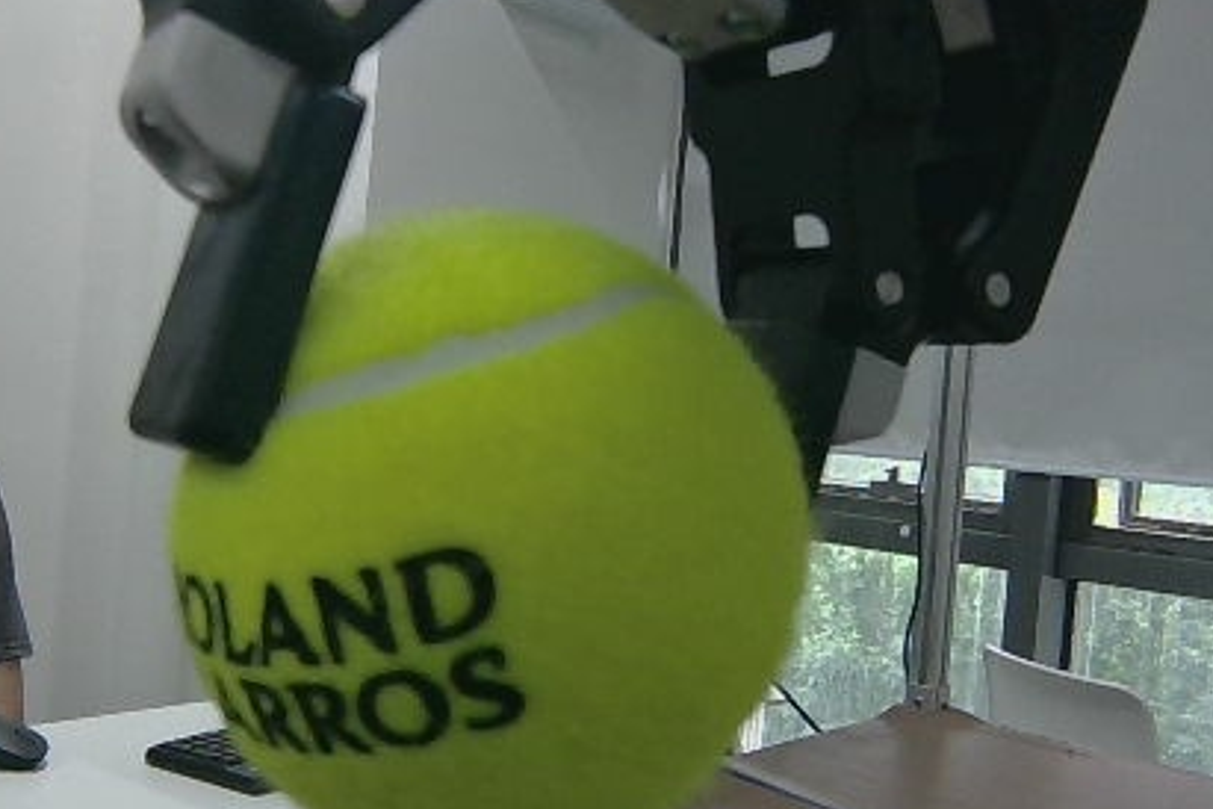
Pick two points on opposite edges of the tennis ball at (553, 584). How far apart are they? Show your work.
Physical size ≈ 5.4 cm
Edge pixels: (285, 402), (746, 716)
Size in the image = √((746 - 285)² + (716 - 402)²) = 558 px
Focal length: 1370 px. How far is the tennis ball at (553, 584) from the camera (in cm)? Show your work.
Distance = focal length · physical size / size in the image = 1370 · 5.4 / 558 = 13.3 cm
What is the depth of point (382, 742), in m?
0.127
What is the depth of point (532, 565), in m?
0.121
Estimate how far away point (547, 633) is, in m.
0.123
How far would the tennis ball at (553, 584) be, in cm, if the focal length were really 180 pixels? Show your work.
Distance = focal length · physical size / size in the image = 180 · 5.4 / 558 = 1.7 cm
